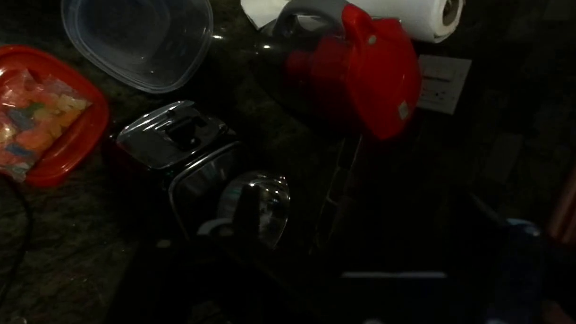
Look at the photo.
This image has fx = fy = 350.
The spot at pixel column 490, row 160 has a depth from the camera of 67.5 cm.
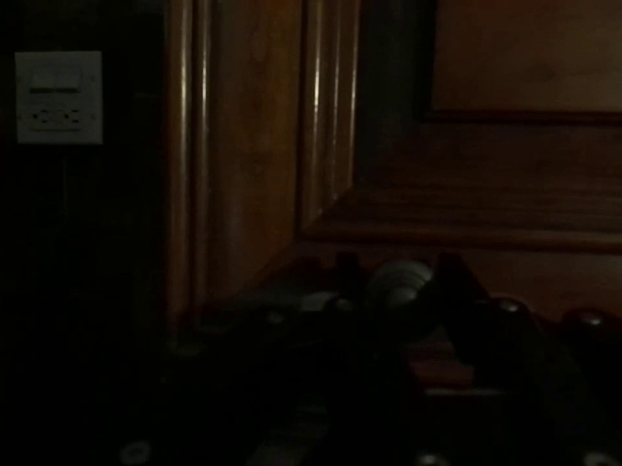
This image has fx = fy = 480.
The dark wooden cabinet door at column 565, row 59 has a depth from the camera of 16.4 cm.
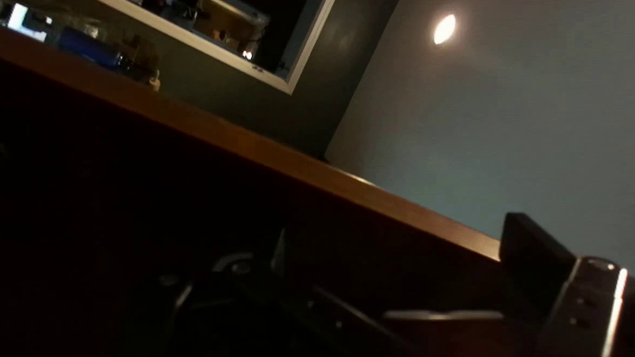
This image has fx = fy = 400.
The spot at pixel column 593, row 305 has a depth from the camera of 9.0 cm.
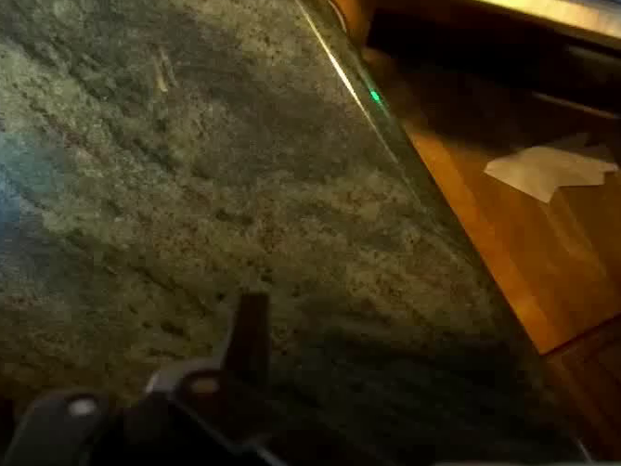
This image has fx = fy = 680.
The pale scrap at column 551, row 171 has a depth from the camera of 128.8 cm.
